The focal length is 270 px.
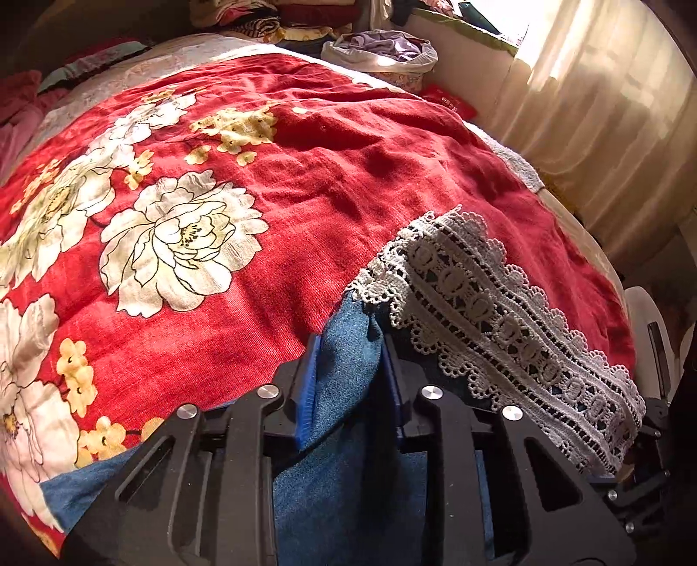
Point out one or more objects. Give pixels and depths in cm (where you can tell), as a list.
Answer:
- cream curtain (587, 109)
- white lace hem (479, 314)
- red flowered bedspread (183, 130): 18.9 cm

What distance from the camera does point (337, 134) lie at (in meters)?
0.183

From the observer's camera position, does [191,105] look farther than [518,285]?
Yes

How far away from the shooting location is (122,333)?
99mm

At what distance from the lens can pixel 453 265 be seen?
114 mm

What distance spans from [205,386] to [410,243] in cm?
11.4

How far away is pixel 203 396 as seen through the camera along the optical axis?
9.6 cm

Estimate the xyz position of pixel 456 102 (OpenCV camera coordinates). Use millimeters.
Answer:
(585, -943, 1127)

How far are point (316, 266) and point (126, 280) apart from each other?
0.363 feet

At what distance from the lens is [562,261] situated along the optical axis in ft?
0.580

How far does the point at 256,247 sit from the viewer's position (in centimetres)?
14.1

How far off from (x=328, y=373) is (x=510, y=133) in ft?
4.583

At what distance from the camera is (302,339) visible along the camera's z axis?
0.119 meters

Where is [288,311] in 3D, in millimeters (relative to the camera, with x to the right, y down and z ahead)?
(-28, 16, 126)

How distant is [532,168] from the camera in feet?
0.906

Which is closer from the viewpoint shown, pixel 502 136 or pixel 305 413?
pixel 305 413

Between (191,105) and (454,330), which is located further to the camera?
(191,105)

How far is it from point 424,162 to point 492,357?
14.0 cm
